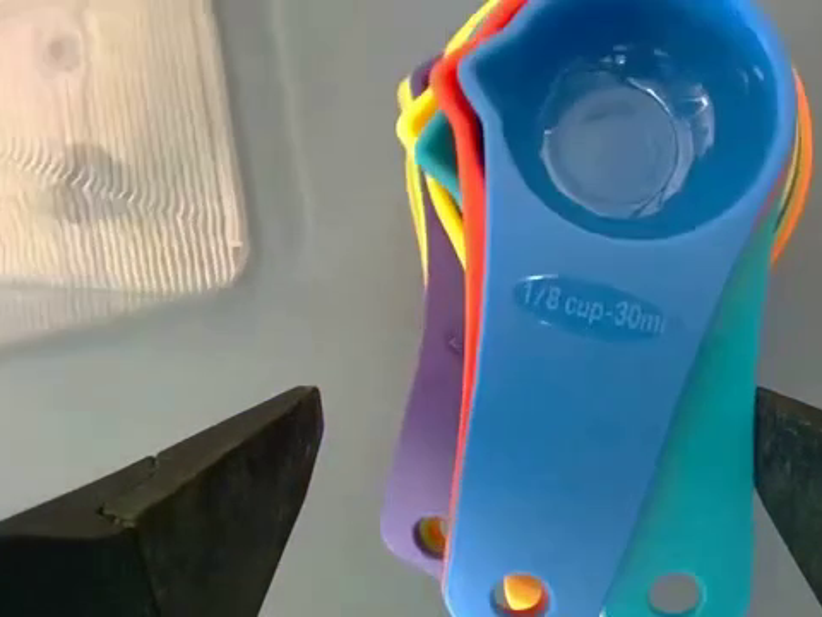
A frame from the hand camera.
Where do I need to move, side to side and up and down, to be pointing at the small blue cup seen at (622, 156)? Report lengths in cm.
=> Getting the TCP in line with the small blue cup seen at (622, 156) takes 1.4 centimeters to the right and 4.8 centimeters up.
